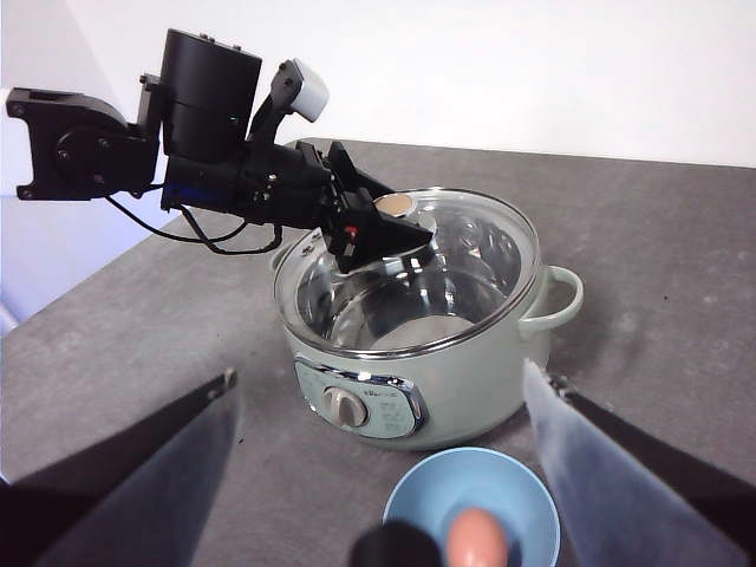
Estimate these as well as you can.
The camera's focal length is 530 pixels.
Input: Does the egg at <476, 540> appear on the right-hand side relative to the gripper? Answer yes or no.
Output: Yes.
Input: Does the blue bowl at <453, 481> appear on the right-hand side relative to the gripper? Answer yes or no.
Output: Yes.
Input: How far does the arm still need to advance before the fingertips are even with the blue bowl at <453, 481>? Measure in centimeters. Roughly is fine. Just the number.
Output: 21
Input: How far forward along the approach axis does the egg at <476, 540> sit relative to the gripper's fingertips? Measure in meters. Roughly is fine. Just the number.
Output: 0.16
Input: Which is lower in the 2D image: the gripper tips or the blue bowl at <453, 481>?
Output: The blue bowl at <453, 481>.
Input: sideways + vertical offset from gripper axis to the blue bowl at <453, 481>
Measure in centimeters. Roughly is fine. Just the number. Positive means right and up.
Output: [5, -22]
